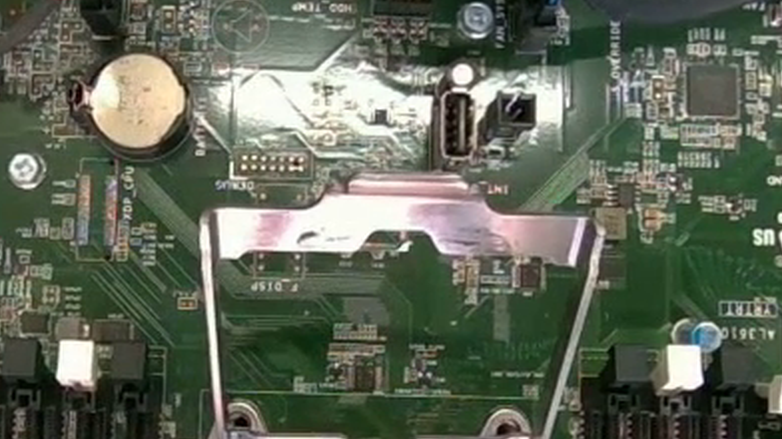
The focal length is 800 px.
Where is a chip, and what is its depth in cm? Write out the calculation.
Position in the image: (709, 80)
Opposite edges: (687, 90), (739, 90)
Apparent size = 739 - 687 = 52 px
Real size ≈ 1.1 cm
Depth = focal length · real size / apparent size = 800 · 1.1 / 52 = 16.9 cm
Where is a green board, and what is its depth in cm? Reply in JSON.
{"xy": [390, 344], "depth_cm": 16.6}
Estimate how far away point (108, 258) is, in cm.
16.6
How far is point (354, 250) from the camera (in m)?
0.165
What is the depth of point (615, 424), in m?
0.162
